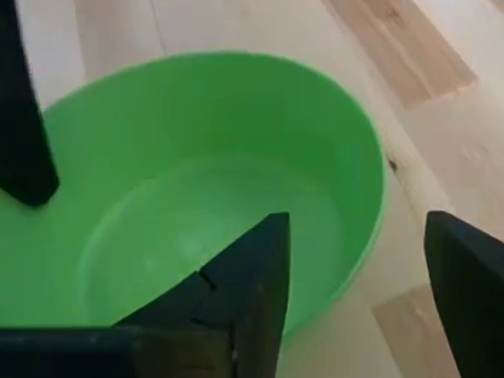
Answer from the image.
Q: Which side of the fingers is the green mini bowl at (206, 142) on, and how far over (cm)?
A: 5.6 to the left
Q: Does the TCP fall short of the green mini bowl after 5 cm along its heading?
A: Yes.
